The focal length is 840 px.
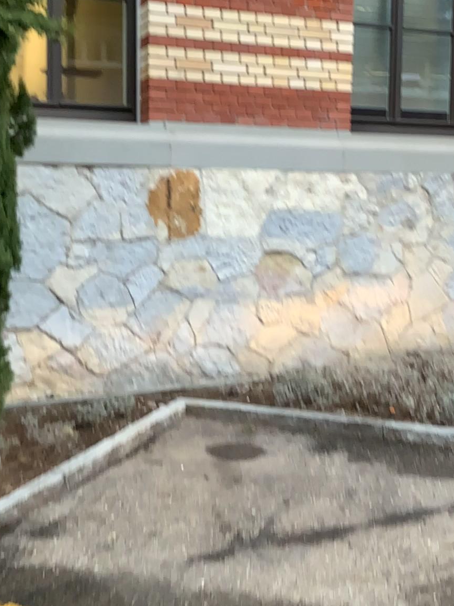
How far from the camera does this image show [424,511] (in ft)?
12.4

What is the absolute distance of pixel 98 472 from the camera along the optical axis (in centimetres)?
421

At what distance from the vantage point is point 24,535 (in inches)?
138

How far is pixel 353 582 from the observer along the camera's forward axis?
10.4ft

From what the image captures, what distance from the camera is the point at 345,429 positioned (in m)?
4.87

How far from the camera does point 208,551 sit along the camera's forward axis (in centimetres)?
342

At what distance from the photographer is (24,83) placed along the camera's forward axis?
368 centimetres

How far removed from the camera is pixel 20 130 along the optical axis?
3912mm

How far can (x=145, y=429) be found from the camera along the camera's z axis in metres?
4.79
